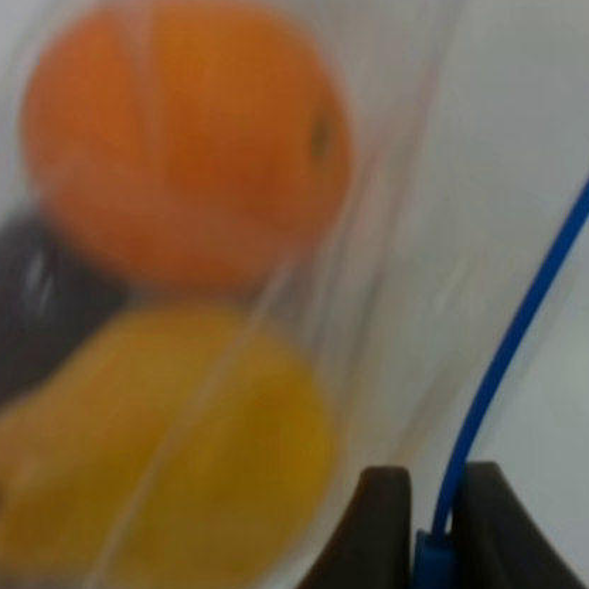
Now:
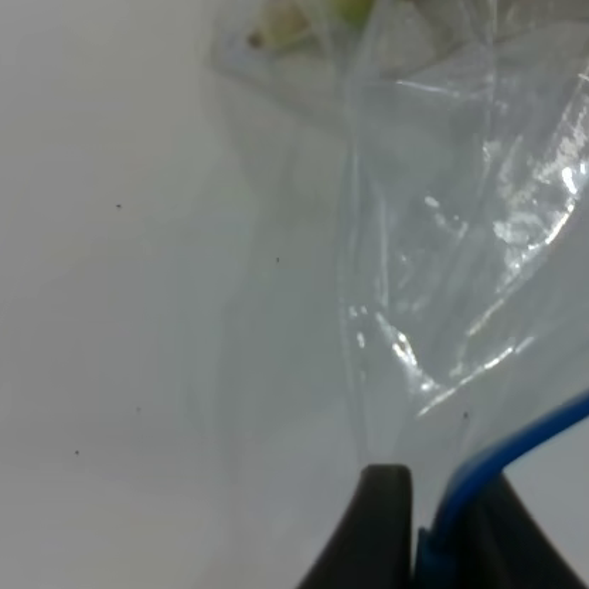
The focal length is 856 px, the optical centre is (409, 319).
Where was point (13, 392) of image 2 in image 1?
out of view
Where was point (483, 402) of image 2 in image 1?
out of view
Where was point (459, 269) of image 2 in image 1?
out of view
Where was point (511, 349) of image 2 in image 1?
out of view
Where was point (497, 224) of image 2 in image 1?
out of view
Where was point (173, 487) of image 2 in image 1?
out of view
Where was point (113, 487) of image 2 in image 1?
out of view
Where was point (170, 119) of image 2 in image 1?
out of view
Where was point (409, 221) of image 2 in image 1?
out of view
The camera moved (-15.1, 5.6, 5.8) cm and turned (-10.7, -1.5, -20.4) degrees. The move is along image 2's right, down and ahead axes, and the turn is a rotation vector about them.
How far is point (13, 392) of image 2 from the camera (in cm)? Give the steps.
Same point in image 1: out of view, so can't triangulate
Estimated depth: about 23.7 cm
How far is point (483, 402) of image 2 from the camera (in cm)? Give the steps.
Same point in image 1: out of view, so can't triangulate
Estimated depth: about 22.3 cm
